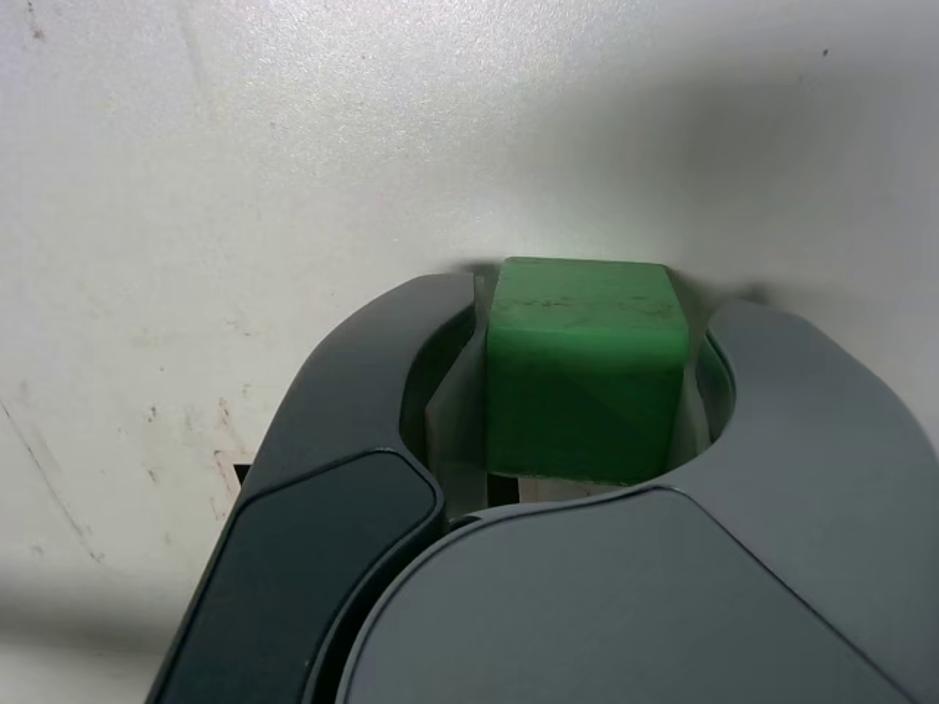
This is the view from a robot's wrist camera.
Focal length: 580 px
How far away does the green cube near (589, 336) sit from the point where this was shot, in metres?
0.108

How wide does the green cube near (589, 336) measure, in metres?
0.037

